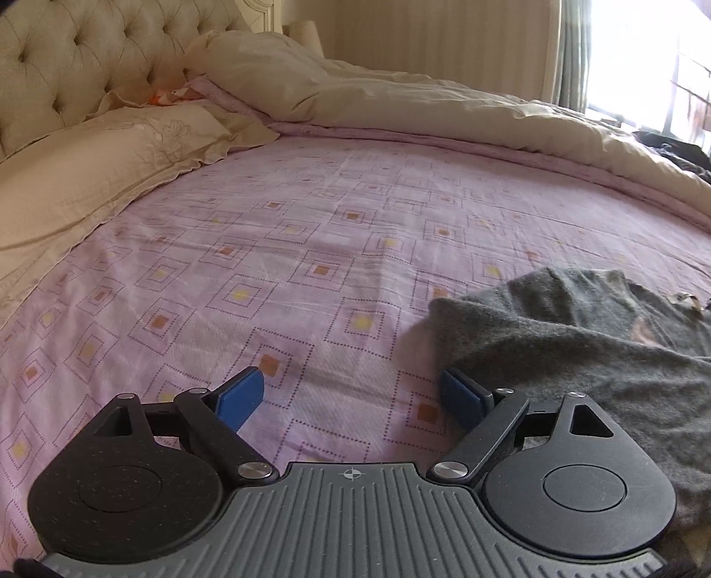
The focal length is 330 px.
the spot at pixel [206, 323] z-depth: 0.179 metres
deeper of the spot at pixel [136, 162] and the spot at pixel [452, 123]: The spot at pixel [452, 123]
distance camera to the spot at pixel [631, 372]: 0.131 metres
